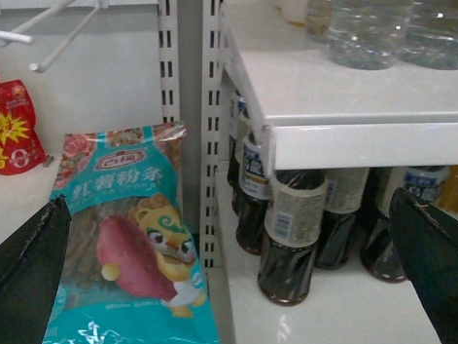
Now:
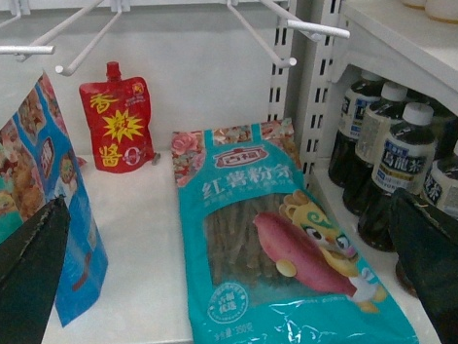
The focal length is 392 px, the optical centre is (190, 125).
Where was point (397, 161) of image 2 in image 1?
[252, 164]
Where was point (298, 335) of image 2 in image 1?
[101, 340]
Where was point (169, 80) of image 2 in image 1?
[57, 83]
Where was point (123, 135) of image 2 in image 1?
[8, 138]
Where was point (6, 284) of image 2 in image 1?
on the gripper
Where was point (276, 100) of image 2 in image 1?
[170, 103]
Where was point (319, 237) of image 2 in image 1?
[160, 241]
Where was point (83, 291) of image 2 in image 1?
out of view
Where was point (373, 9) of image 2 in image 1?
[241, 11]
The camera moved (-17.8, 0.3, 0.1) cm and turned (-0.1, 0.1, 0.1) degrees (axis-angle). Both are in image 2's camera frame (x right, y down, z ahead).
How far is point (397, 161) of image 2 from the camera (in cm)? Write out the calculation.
Match in image 1: (252, 164)
Lens distortion: small
With the camera's turn undone = (252, 164) rotated by (0.1, -0.1, -0.1) degrees = (251, 163)
Shift in x = 251 − 397 = -146 px
Pixels from centre = 251 − 190 = 61 px
Depth = (focal length × move right − pixels from centre × move ahead) ÷ shift = (392 × (-17.8) − 61 × 0.1) ÷ (-146) = (-6977.6 − 6.1) ÷ (-146) = -6983.7 ÷ (-146) = 47.8 cm
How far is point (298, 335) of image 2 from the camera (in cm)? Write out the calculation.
Match in image 1: (101, 340)
Lens distortion: small
With the camera's turn undone = (101, 340) rotated by (0.1, -0.1, -0.1) degrees = (101, 339)
Shift in x = 101 − 298 = -197 px
Pixels from centre = 101 − 190 = -89 px
Depth = (focal length × move right − pixels from centre × move ahead) ÷ shift = (392 × (-17.8) − (-89) × 0.1) ÷ (-197) = (-6977.6 − (-8.9)) ÷ (-197) = -6968.7 ÷ (-197) = 35.4 cm
